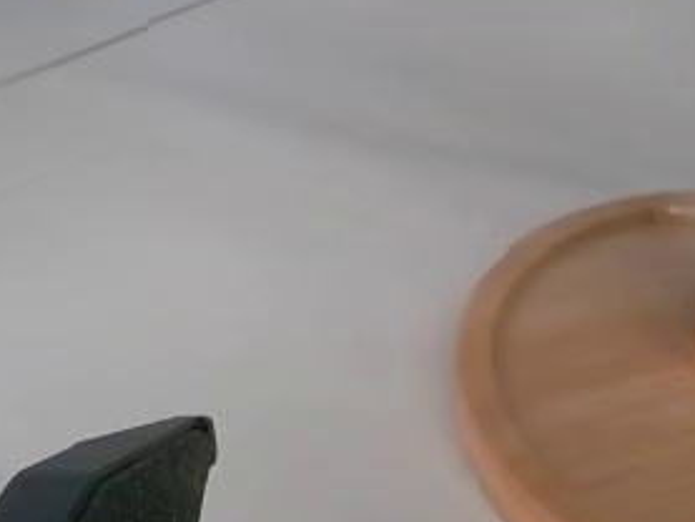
Camera distance of the point at column 498, row 360? Report lengths in centimetres. Return JSON.
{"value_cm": 19.8}
Could you estimate how far the point at column 688, row 357 is from the camera? Report lengths in centimetres. Return JSON.
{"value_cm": 19.7}
How much distance separates the camera from the point at column 141, row 51? Report lengths in centimetres. Return JSON.
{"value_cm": 34.0}
Measure the point at column 475, row 465 to the point at column 482, row 442, straight line. Report lengths in centimetres. Return JSON.
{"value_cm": 1.3}
